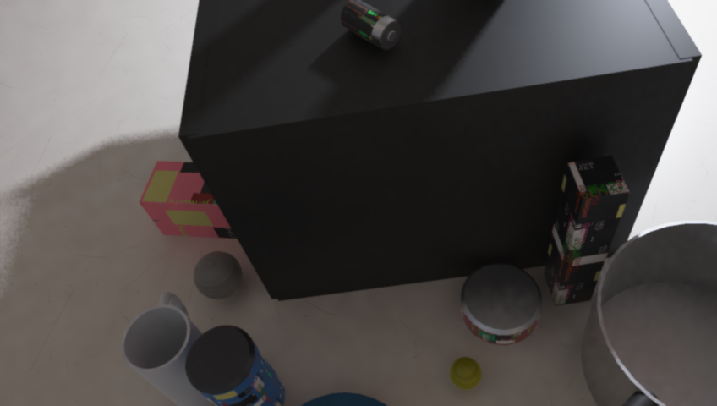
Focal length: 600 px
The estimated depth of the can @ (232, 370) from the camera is fifty-four centimetres.
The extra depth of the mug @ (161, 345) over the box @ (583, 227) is eleven centimetres.
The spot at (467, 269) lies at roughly sixty-eight centimetres from the camera.
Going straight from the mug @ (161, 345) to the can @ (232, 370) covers fourteen centimetres.
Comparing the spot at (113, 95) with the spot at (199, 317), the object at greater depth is the spot at (113, 95).
